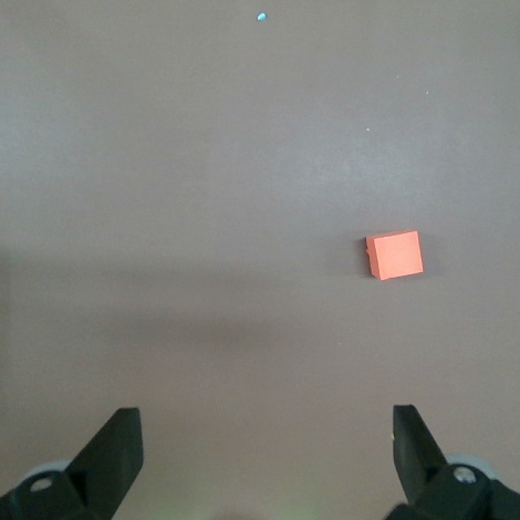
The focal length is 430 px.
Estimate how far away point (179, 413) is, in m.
0.675
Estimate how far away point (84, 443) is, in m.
0.675
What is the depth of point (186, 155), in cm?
63.2
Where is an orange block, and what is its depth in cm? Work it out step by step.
Position in the image: (394, 251)
Endpoints: (370, 259), (420, 250)
Size in pixels = sqrt((420 - 370)^2 + (259 - 250)^2) = 51 px
Actual size ≈ 7.0 cm
Depth = focal length * actual size / size in pixels = 430 * 7.0 / 51 = 59.0 cm
